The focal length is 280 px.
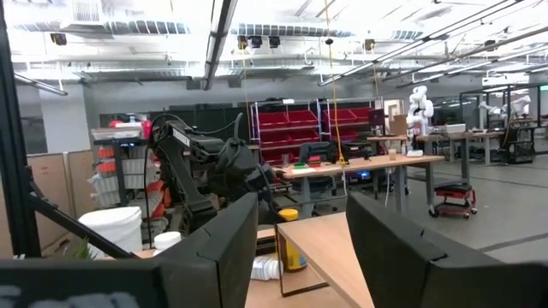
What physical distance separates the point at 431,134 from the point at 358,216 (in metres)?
3.673

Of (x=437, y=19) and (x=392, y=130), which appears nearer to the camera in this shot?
(x=392, y=130)

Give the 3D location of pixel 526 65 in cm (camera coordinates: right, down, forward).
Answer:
(482.8, -173.3, 528.8)

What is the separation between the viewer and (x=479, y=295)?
0.148 ft

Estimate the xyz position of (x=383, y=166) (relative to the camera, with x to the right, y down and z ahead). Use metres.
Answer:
(1.063, 0.108, 2.725)

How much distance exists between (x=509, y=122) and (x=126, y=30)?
21.312 ft

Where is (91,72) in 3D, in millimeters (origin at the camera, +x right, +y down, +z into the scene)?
(-2894, -1309, 4322)

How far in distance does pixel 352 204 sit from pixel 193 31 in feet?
12.927

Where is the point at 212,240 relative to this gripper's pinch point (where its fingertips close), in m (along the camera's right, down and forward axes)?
(-0.026, 0.002, -0.042)

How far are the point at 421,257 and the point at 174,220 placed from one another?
4.256 m

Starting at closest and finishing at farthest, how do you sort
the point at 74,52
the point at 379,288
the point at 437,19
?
1. the point at 379,288
2. the point at 74,52
3. the point at 437,19

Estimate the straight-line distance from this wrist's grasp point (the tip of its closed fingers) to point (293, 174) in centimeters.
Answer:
249.6

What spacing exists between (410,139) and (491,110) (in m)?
3.187

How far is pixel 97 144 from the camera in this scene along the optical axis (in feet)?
7.724

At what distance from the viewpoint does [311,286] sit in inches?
22.53

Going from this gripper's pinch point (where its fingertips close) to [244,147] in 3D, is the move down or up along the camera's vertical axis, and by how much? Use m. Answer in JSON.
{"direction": "up", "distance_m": 0.035}

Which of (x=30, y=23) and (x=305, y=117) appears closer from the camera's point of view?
(x=30, y=23)

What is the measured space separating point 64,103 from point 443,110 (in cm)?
666.9

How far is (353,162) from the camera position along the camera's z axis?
2.976 meters

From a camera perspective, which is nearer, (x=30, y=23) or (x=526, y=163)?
(x=30, y=23)

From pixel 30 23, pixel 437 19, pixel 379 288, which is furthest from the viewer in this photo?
pixel 437 19

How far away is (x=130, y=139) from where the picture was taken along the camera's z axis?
2.445 meters

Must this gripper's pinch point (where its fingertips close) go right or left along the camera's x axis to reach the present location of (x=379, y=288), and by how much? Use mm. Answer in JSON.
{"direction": "right", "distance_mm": 20}

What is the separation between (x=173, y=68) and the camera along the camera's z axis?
4504 millimetres

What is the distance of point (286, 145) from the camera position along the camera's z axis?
14.853ft

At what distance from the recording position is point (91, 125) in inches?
179.07

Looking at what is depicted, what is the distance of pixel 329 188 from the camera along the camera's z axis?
3878mm
